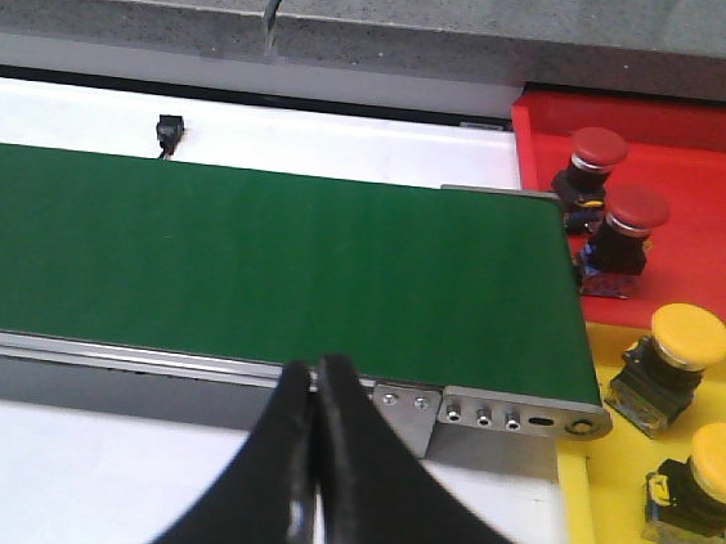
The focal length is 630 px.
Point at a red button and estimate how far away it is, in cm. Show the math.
Position in the image: (595, 144)
Opposite edges: (573, 147), (627, 147)
Apparent span = 627 - 573 = 54 px
Physical span ≈ 3.5 cm
Distance from the camera = focal length × physical span / apparent span = 630 × 3.5 / 54 = 40.8 cm
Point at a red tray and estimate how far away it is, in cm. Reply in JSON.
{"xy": [676, 140], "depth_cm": 54.9}
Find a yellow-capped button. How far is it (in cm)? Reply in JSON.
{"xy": [690, 333], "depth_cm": 32.4}
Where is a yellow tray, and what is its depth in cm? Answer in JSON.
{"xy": [601, 472], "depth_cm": 35.1}
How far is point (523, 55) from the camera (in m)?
0.513
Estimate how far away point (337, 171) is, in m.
0.531
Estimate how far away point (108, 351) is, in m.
0.326
